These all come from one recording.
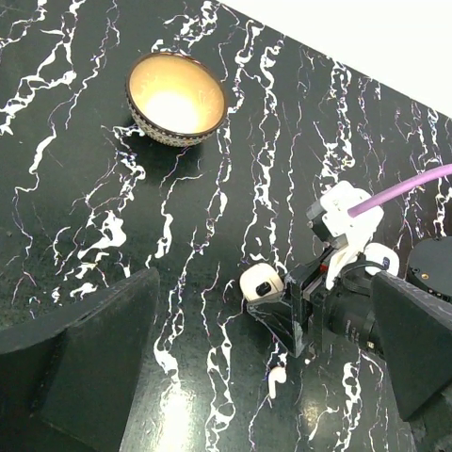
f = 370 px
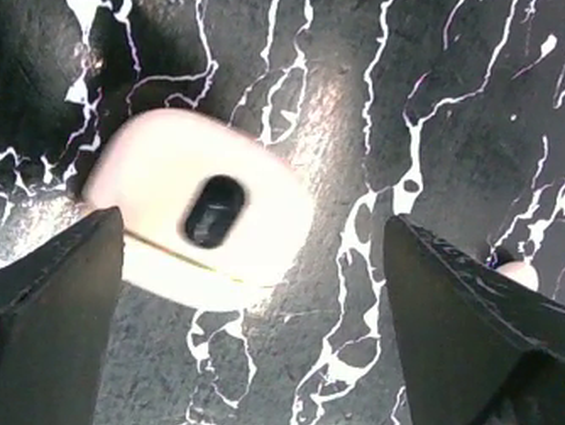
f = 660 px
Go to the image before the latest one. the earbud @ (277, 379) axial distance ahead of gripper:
0.049 metres
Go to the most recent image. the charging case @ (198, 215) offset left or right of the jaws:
left: 0.012 metres
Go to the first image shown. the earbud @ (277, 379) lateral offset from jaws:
right: 0.011 metres
